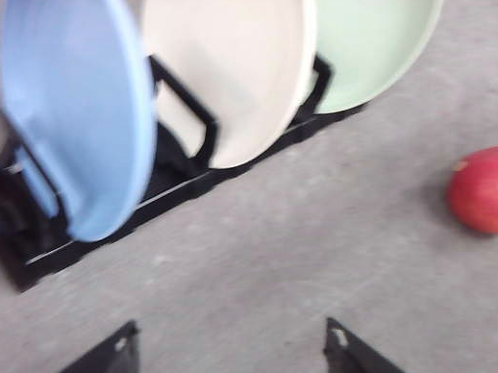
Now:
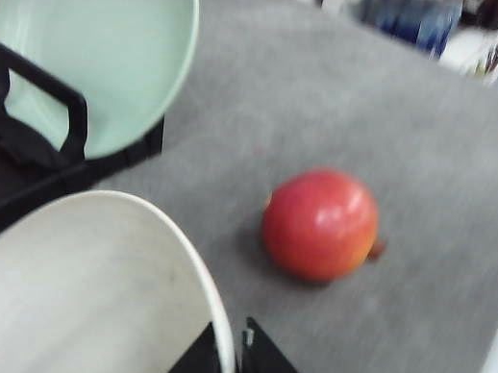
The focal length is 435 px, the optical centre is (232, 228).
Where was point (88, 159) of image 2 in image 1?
[318, 113]
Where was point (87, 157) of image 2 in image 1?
[316, 112]
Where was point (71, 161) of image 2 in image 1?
[308, 114]
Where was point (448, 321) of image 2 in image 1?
out of view
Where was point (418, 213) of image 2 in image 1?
out of view
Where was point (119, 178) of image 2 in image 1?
[333, 128]
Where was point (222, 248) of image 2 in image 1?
[411, 196]
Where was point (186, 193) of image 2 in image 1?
[383, 147]
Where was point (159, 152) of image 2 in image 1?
[363, 109]
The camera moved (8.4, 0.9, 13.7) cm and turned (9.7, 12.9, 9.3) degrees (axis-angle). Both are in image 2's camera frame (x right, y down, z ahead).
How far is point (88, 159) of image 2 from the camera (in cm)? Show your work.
Same point in image 1: (318, 113)
Lens distortion: small
With the camera's turn undone = (318, 113) rotated by (-9.7, -12.9, -9.3) degrees = (205, 186)
Disparity in x = 205 − 88 = 117 px
Pixels from centre = 205 − 232 = -27 px
Depth = (focal length × move right − pixels from centre × move ahead) / disparity = (435 × 8.4 − (-27) × 13.7) / 117 = (3654 − (-369.9)) / 117 = 4023.9 / 117 = 34.4 cm
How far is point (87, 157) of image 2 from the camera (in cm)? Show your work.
Same point in image 1: (316, 112)
Lens distortion: small
With the camera's turn undone = (316, 112) rotated by (-9.7, -12.9, -9.3) degrees = (203, 186)
Disparity in x = 203 − 87 = 116 px
Pixels from centre = 203 − 232 = -29 px
Depth = (focal length × move right − pixels from centre × move ahead) / disparity = (435 × 8.4 − (-29) × 13.7) / 116 = (3654 − (-397.3)) / 116 = 4051.3 / 116 = 34.9 cm
